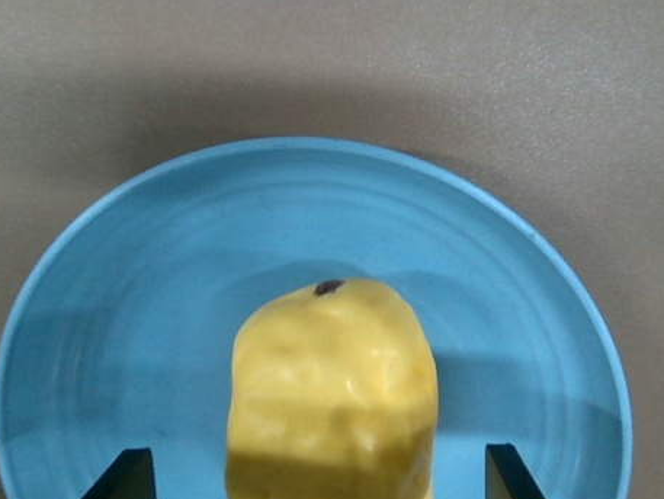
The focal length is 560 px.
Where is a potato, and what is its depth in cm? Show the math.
Position in the image: (333, 413)
Edge pixels: (228, 427), (433, 439)
Span in pixels = sqrt((433 - 228)**2 + (439 - 427)**2) = 205 px
Actual span ~ 5.3 cm
Distance = focal length * actual span / span in pixels = 560 * 5.3 / 205 = 14.5 cm
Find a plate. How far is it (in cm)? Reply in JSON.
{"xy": [92, 342], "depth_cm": 18.0}
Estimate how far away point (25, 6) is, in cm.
16.8
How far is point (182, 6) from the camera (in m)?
0.165
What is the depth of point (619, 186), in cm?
17.0
